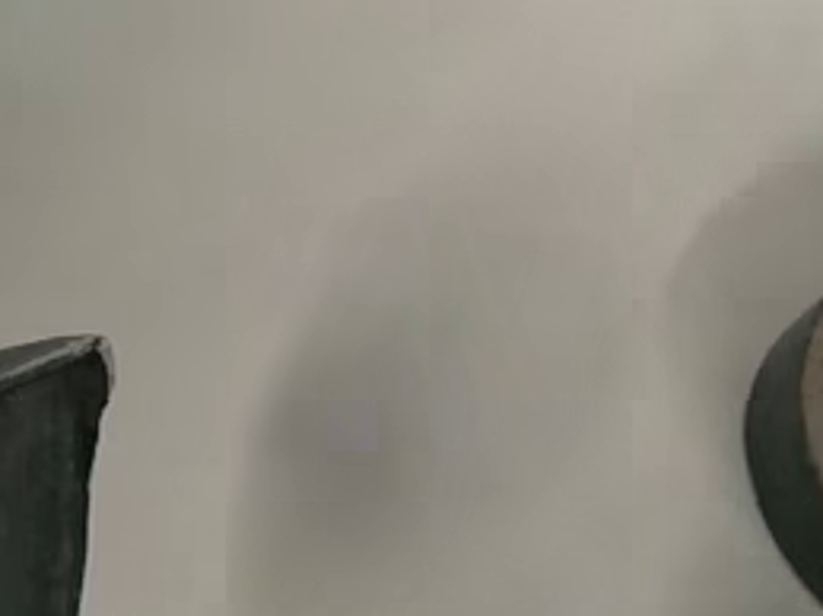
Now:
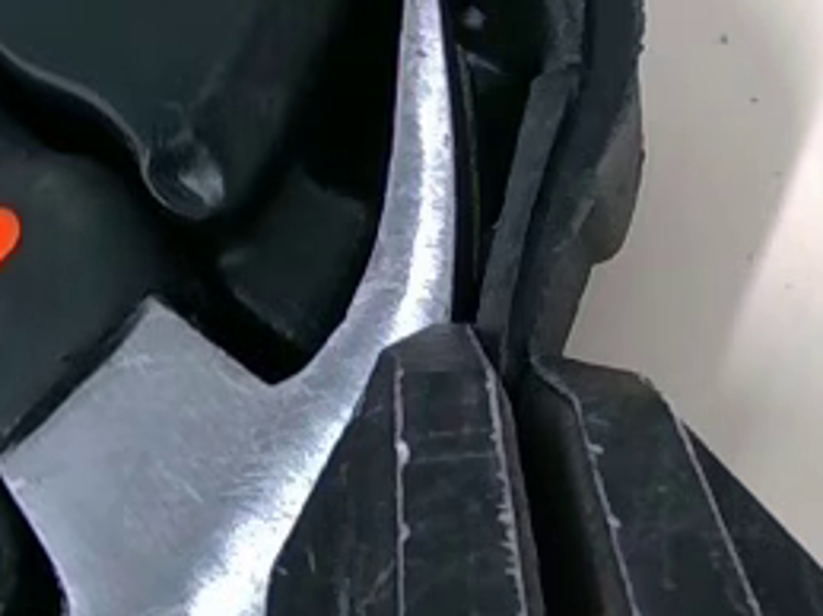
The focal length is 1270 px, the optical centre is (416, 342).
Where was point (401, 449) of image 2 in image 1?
on the gripper
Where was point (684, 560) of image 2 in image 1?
on the gripper
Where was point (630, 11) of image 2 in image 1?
out of view
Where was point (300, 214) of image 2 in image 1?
out of view
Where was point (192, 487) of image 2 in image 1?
out of view
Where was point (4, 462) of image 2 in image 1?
out of view
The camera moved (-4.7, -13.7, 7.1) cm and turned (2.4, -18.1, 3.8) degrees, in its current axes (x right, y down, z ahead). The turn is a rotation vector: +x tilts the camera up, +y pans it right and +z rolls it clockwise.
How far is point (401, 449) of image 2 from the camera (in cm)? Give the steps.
Match in image 1: it moves with the camera, so can't triangulate
Estimated depth ≈ 8.1 cm
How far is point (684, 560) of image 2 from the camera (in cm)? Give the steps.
Match in image 1: it moves with the camera, so can't triangulate
Estimated depth ≈ 7.2 cm
